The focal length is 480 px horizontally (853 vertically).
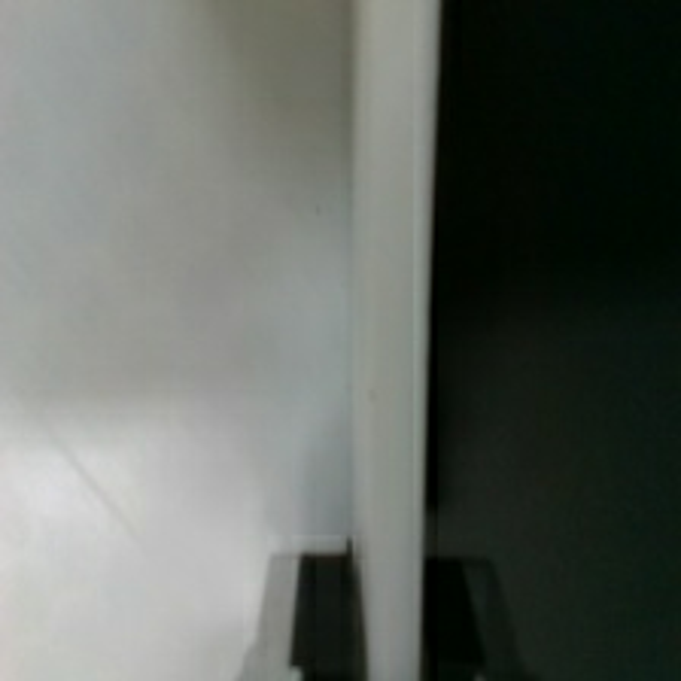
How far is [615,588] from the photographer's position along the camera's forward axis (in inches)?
4.25

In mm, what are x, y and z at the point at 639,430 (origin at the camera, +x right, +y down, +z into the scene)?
(61, 11, 99)

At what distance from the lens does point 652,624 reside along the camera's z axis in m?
0.11

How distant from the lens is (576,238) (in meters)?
0.09

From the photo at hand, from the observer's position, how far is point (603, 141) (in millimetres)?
87

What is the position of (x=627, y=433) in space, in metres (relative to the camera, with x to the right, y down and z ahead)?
(0.058, 0.011, 0.099)

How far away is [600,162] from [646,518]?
0.05 m

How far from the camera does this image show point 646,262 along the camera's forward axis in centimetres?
9.2

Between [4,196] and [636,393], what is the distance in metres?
0.13

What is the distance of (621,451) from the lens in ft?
0.33

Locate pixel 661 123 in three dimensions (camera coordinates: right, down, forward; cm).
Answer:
(5.7, -2.1, 8.6)

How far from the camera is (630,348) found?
0.313 ft

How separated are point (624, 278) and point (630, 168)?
1.2 cm

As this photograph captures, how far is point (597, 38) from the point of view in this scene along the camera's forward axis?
83mm

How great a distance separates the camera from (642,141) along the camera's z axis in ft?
0.29
